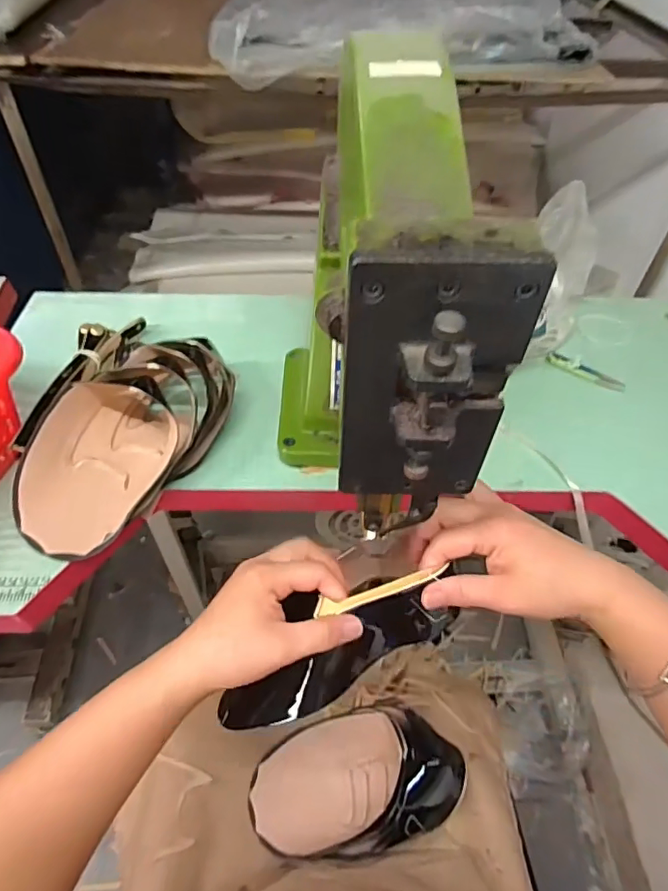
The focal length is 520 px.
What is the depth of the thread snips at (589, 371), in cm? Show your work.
Endpoints: (547, 355), (624, 389)
Actual size: about 11.3 cm
Size in the image = sqrt((624 - 547)^2 + (389 - 355)^2) = 84 px
Distance from the camera = focal length * actual size / size in the image = 520 * 11.3 / 84 = 70.0 cm
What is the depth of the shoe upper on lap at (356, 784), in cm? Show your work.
Endpoints: (250, 819), (463, 758)
Actual size: about 23.9 cm
Size in the image = sqrt((463 - 250)^2 + (819 - 758)^2) = 222 px
Distance from the camera = focal length * actual size / size in the image = 520 * 23.9 / 222 = 56.0 cm
